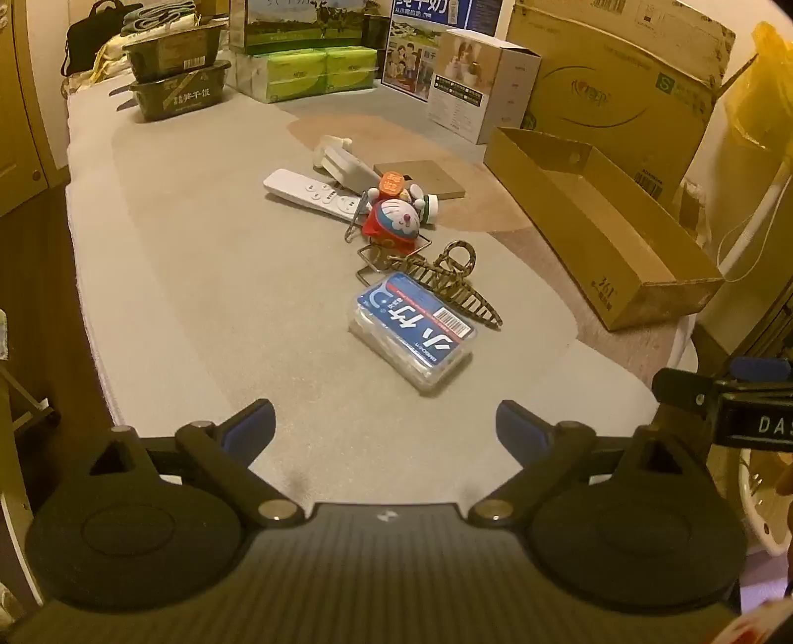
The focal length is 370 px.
Actual length of the blue label, please.
A) 0.8 inches B) 5.7 inches C) 1.5 inches D) 2.9 inches
Answer: D
Who is nearer to the camera, the white remote or the blue label?
A) the white remote B) the blue label
Answer: B
Which one is more distant from the lens: the open shallow cardboard box or the white case?
A) the white case B) the open shallow cardboard box
Answer: A
